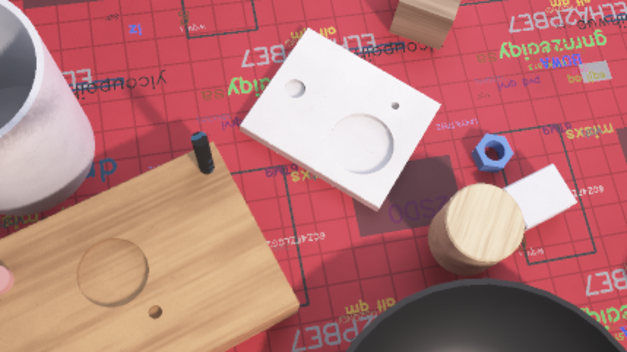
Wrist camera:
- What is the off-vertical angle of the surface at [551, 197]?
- 90°.
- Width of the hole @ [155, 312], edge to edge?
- 0.6 cm.
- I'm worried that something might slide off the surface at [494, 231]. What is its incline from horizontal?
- 0°.
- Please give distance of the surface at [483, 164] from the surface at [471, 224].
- 5.7 cm.
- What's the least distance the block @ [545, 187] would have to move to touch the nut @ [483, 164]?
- 1.2 cm.
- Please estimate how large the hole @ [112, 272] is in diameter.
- 3.4 cm.
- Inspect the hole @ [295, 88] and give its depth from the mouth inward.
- 0.4 cm.
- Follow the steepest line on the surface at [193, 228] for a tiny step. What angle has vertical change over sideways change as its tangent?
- 0°.
